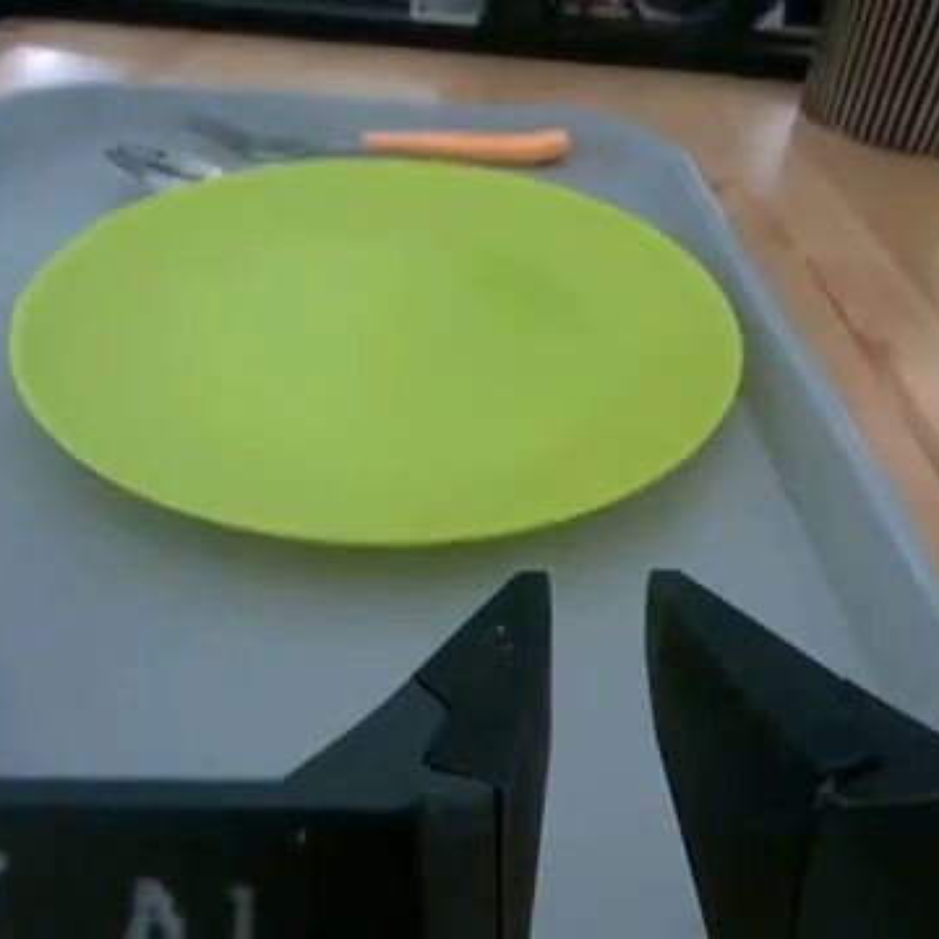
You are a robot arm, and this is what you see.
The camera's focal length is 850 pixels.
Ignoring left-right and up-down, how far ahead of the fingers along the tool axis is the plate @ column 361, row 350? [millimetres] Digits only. 193
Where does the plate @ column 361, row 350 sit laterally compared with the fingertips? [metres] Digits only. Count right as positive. -0.066
